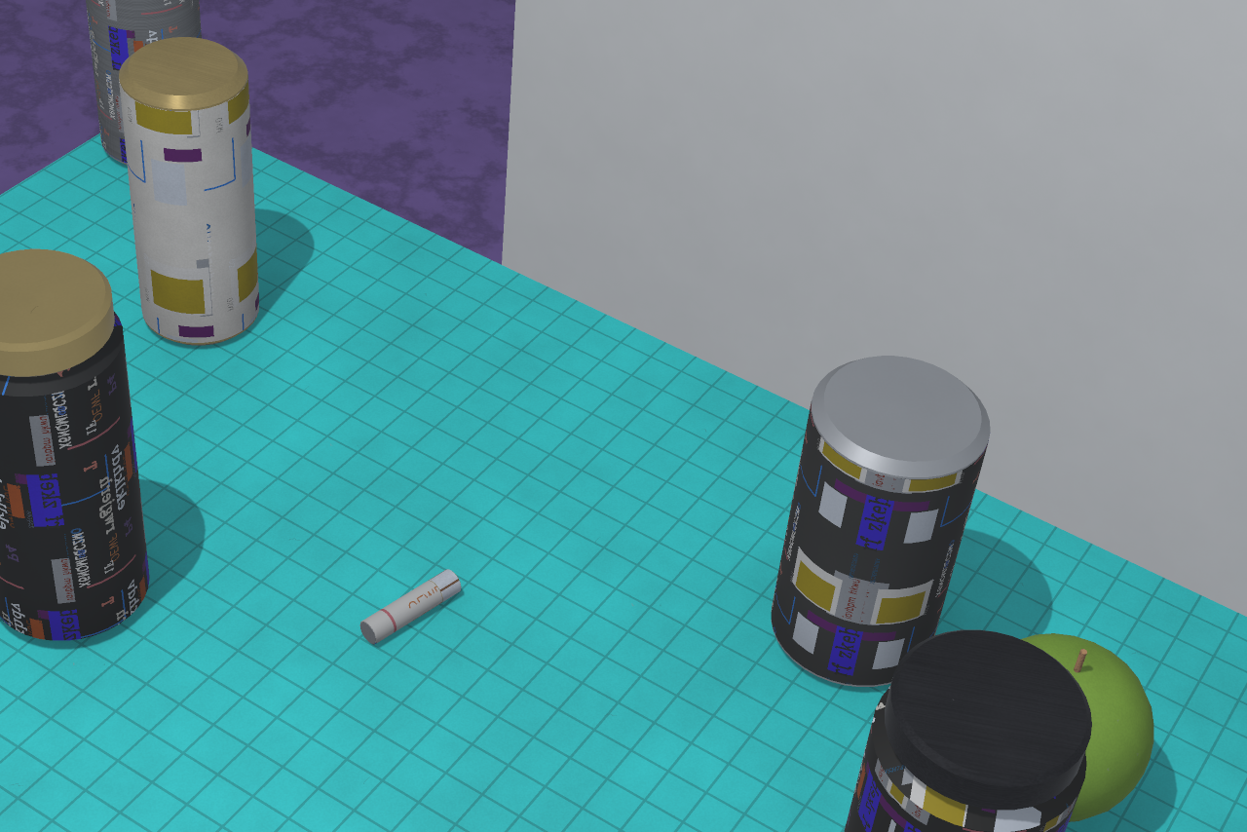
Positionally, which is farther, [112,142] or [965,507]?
[112,142]

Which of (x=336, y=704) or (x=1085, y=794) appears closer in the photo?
(x=1085, y=794)

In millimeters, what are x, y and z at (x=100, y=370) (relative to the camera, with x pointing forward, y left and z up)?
(703, 182, 16)

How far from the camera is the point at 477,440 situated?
2.904 feet

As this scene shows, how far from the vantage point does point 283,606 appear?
0.80m

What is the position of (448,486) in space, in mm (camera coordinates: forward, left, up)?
(863, 75, -30)

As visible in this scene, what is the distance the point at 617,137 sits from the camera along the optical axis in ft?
4.54

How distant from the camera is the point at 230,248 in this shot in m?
0.89

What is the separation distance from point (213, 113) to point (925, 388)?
31.6 cm

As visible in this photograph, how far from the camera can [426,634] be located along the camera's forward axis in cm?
79.9

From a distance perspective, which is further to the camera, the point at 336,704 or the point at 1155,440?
the point at 1155,440

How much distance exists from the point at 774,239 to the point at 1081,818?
26.70 inches

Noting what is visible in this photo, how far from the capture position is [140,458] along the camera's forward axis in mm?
860

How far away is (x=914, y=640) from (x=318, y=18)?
2.09 metres

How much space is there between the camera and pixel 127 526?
2.489 ft

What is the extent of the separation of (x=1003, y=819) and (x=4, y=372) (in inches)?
14.21

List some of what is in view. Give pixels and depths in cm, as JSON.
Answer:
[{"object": "can", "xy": [191, 188], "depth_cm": 85.4}, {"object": "jar", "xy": [65, 453], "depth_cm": 71.2}]

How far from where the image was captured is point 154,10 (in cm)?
95.0
